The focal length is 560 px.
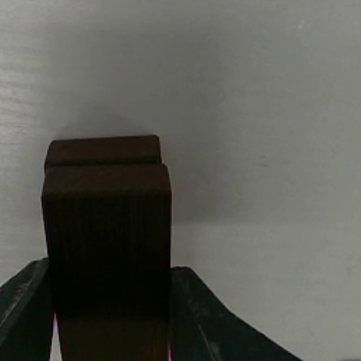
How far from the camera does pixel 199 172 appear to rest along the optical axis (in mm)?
158

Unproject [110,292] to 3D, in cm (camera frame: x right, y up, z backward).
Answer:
(-1.7, -2.8, -13.8)

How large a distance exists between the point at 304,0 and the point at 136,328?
3.59 inches

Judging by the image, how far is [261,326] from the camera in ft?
0.614

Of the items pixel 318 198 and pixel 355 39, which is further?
pixel 318 198

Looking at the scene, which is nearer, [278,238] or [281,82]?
[281,82]

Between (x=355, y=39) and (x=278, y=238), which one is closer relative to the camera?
(x=355, y=39)

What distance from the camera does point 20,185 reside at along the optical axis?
0.508 feet

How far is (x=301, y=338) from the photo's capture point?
19.1 cm

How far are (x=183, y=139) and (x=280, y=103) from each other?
0.087 feet

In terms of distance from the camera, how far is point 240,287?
0.178 meters

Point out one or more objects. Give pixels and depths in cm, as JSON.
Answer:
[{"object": "dark brown block", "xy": [108, 248], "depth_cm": 13.2}]

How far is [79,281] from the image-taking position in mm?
136

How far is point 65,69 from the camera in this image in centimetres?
14.1

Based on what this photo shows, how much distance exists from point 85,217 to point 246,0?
0.210 ft

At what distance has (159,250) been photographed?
13.3cm

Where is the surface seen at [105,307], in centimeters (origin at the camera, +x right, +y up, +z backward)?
(-1.9, -3.2, -14.0)

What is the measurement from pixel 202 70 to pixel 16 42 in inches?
1.84
